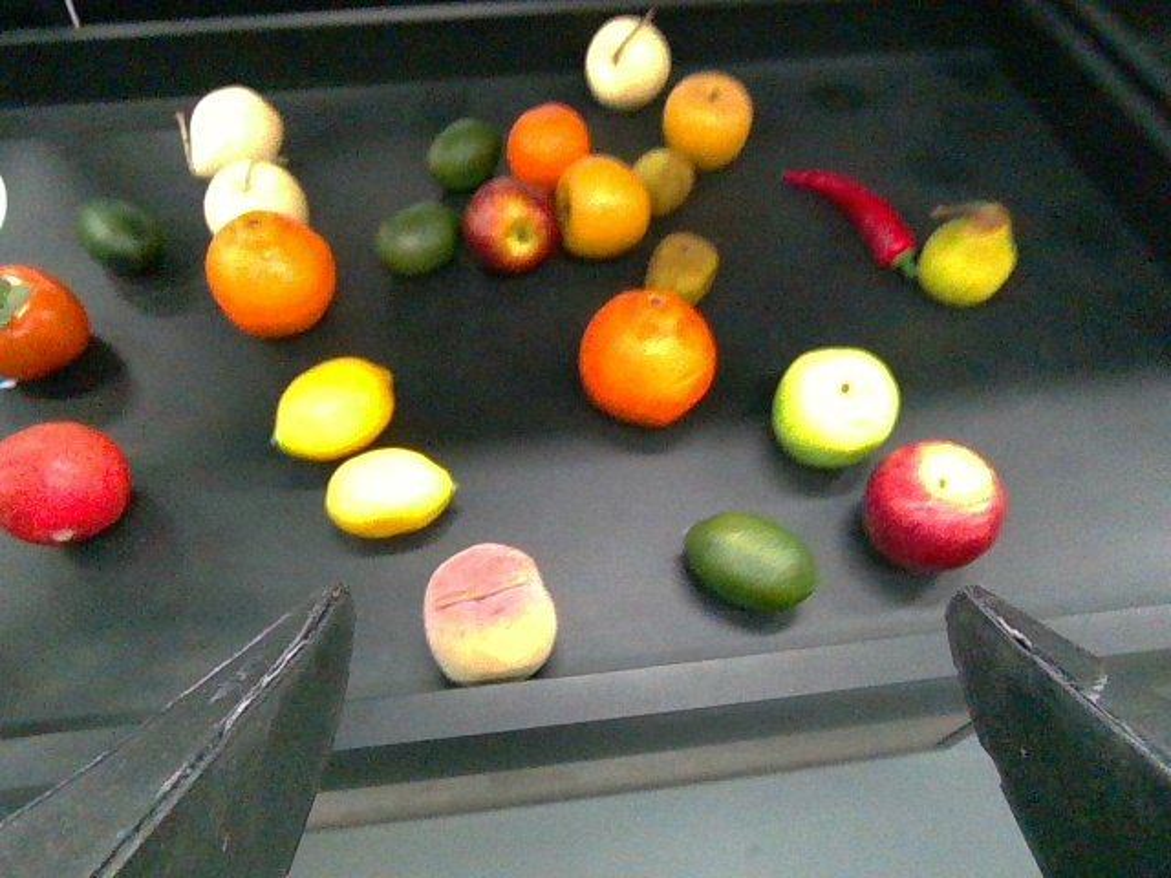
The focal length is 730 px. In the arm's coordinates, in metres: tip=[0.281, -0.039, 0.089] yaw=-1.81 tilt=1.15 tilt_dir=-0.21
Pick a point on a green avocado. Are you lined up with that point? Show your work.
Green avocado: at (751, 562)
Where the gripper would land, going straight down: (624, 870)
Gap right in the picture ≈ 0.073 m
Gap up in the picture ≈ 0.151 m
Picture right, in the arm's axes = (cos(yaw), sin(yaw)) = (cos(-1.81), sin(-1.81)) = (-0.237, -0.972)
Picture up, in the arm's axes = (-sin(yaw), cos(yaw)) = (0.972, -0.237)
Move = gap right · picture right + gap up · picture up = 0.073 · (-0.237, -0.972) + 0.151 · (0.972, -0.237) = (0.129, -0.107) m
Target = tip + move = (0.281, -0.039) + (0.129, -0.107) = (0.410, -0.146) m
Length of the move = √(0.129² + (-0.107)²) = 0.168 m
Lined up (within 0.02 m)? 0.168 ≥ 0.02, so no
